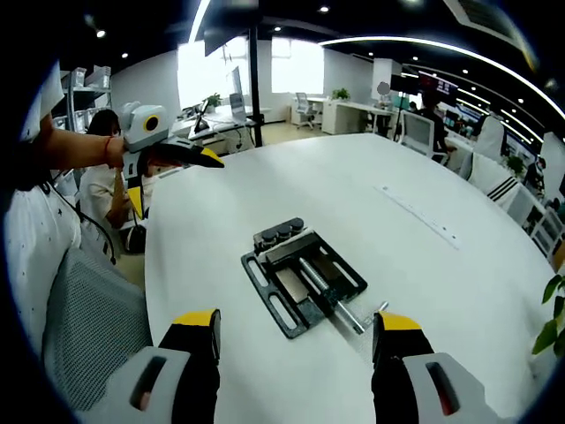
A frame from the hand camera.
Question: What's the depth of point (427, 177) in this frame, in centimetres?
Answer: 56.1

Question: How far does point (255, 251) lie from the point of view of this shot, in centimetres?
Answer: 29.1

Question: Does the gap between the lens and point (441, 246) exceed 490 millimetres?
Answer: no

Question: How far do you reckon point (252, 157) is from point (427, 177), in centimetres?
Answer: 66.4

